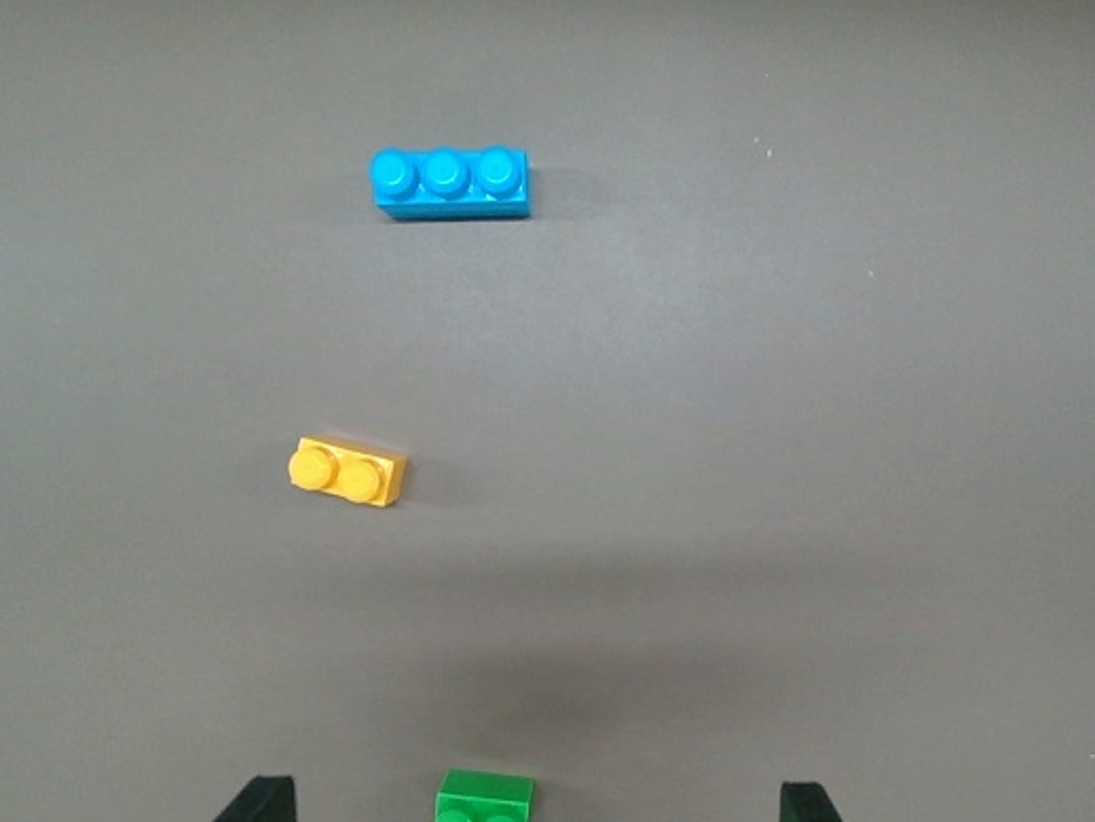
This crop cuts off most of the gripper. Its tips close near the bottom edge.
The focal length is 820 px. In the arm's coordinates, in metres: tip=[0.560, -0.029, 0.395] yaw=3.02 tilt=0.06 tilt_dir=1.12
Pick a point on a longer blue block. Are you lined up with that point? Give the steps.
Longer blue block: pixel (444, 182)
Where the gripper would land: (590, 495)
Error right in the image ≈ -0.082 m
Error up in the image ≈ 0.199 m
Image right, in the arm's axes = (cos(yaw), sin(yaw)) = (cos(3.02), sin(3.02)) = (-0.993, 0.121)
Image up, in the arm's axes = (-sin(yaw), cos(yaw)) = (-0.121, -0.993)
Move = error right · image right + error up · image up = -0.082 · (-0.993, 0.121) + 0.199 · (-0.121, -0.993) = (0.057, -0.208) m
Target = tip + move = (0.560, -0.029) + (0.057, -0.208) = (0.617, -0.237) m
Distance to move = √(0.057² + (-0.208)²) = 0.216 m
Lined up (within 0.02 m)? 0.216 ≥ 0.02, so no
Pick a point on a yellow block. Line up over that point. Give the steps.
Yellow block: pixel (349, 470)
Where the gripper would land: (590, 495)
Error right in the image ≈ -0.149 m
Error up in the image ≈ 0.026 m
Image right, in the arm's axes = (cos(yaw), sin(yaw)) = (cos(3.02), sin(3.02)) = (-0.993, 0.121)
Image up, in the arm's axes = (-sin(yaw), cos(yaw)) = (-0.121, -0.993)
Move = error right · image right + error up · image up = -0.149 · (-0.993, 0.121) + 0.026 · (-0.121, -0.993) = (0.145, -0.044) m
Target = tip + move = (0.560, -0.029) + (0.145, -0.044) = (0.705, -0.073) m
Distance to move = √(0.145² + (-0.044)²) = 0.152 m
Lined up already (within 0.02 m)? 0.152 ≥ 0.02, so no
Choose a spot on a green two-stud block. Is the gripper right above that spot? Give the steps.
Green two-stud block: pixel (483, 806)
Where the gripper would land: (590, 495)
Error right in the image ≈ -0.075 m
Error up in the image ≈ -0.202 m
Image right, in the arm's axes = (cos(yaw), sin(yaw)) = (cos(3.02), sin(3.02)) = (-0.993, 0.121)
Image up, in the arm's axes = (-sin(yaw), cos(yaw)) = (-0.121, -0.993)
Move = error right · image right + error up · image up = -0.075 · (-0.993, 0.121) + (-0.202) · (-0.121, -0.993) = (0.099, 0.192) m
Target = tip + move = (0.560, -0.029) + (0.099, 0.192) = (0.659, 0.163) m
Distance to move = √(0.099² + 0.192²) = 0.216 m
Lined up (within 0.02 m)? 0.216 ≥ 0.02, so no
